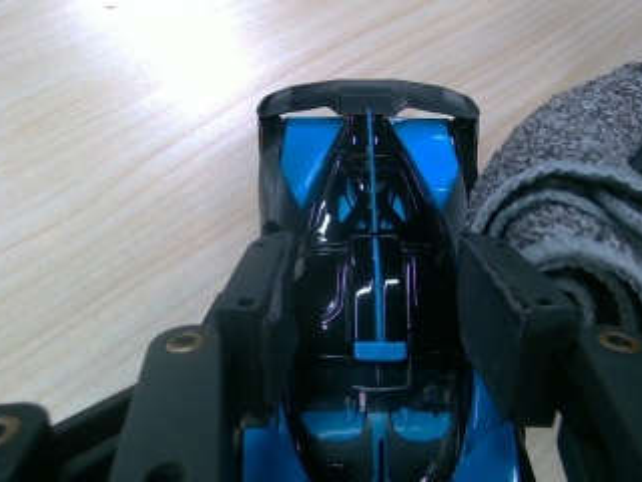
camera-nearest of the spot at pixel 348,95 and the spot at pixel 7,47: The spot at pixel 348,95
far object the spot at pixel 5,246 vs the spot at pixel 205,51: The spot at pixel 205,51
dist the spot at pixel 7,47 to the spot at pixel 71,394: 0.17 metres
depth at the spot at pixel 71,394: 0.13 metres
the spot at pixel 504,97 distance from lens: 0.19 metres
the spot at pixel 61,129 observed depth: 0.18 metres
measured distance the spot at pixel 348,95 to the spot at pixel 504,97: 0.09 metres
spatial distance the spot at pixel 61,129 to the spot at pixel 205,51: 0.07 metres
